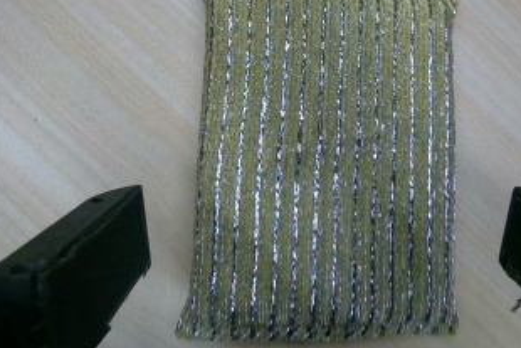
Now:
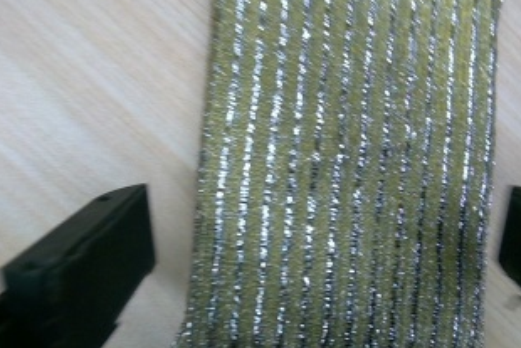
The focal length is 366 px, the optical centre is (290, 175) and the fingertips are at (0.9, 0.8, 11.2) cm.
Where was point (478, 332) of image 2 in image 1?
[449, 298]
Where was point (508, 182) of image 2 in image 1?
[469, 165]
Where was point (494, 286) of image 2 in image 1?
[462, 254]
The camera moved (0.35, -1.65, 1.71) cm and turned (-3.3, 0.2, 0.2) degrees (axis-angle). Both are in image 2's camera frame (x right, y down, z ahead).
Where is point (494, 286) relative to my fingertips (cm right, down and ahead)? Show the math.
Same point in image 1: (462, 254)
Lens distortion: small
Corrected for the turn = (462, 254) rotated by (3.3, -0.2, -0.2) degrees = (459, 231)
Shift in y = 231 − 286 = -55 px
Pixels from centre = 231 − 175 = 56 px
Depth = (focal length × move down − pixels from centre × move ahead) / shift = (366 × (-1.65) − 56 × 1.71) / (-55) = (-603.9 − 95.76) / (-55) = -699.66 / (-55) = 12.7 cm
Right of the camera = (x − centre x) × depth / focal length = (494 − 290) × 12.7 / 366 = 7.1 cm
Down from the camera = (y − centre y) × depth / focal length = (286 − 175) × 12.7 / 366 = 3.9 cm
From the fingertips = (right, down, depth) − fingertips = (7.1, 3.9, 12.7) − (0.9, 0.8, 11.2) = (6.2, 3.1, 1.5) cm
Would closing now pinch that exact spot? no
